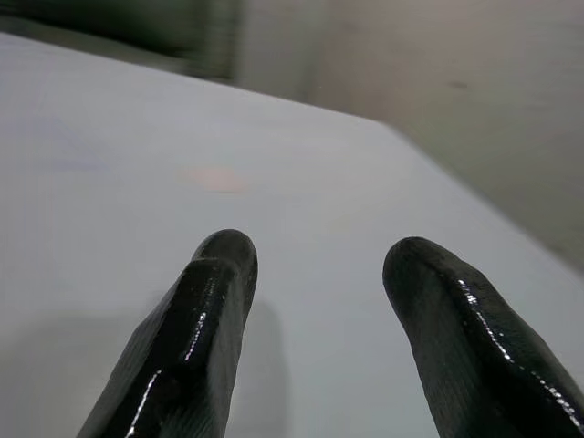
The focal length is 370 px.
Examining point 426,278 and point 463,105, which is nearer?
point 426,278

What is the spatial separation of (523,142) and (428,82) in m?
0.270

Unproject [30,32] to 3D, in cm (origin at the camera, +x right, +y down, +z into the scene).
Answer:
(-70.9, -50.7, 97.3)

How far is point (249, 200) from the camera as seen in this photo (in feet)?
0.922

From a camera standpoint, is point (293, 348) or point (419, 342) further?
point (293, 348)

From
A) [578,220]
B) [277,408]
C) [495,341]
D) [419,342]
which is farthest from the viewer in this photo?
[578,220]

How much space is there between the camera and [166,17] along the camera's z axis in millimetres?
1054

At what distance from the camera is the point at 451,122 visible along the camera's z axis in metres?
0.846

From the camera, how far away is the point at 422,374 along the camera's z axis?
8.1 cm

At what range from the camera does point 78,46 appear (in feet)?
3.334

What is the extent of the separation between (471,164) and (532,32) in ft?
1.008

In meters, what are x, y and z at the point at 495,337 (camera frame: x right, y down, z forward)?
(0.034, 0.020, 0.061)

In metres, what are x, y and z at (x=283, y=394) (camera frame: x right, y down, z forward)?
(-0.004, 0.069, 0.144)

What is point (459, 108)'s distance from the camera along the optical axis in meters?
0.833

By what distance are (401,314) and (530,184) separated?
0.846 meters

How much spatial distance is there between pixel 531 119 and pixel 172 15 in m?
0.992

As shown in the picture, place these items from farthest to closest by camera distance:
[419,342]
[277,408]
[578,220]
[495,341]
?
[578,220] → [277,408] → [419,342] → [495,341]

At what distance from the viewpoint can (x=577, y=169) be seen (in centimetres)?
75.4

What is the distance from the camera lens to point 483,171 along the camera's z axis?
799 millimetres

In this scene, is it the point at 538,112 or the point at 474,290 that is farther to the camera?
the point at 538,112

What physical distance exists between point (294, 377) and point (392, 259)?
0.261 feet

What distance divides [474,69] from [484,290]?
2.965 feet

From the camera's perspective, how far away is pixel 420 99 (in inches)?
36.53
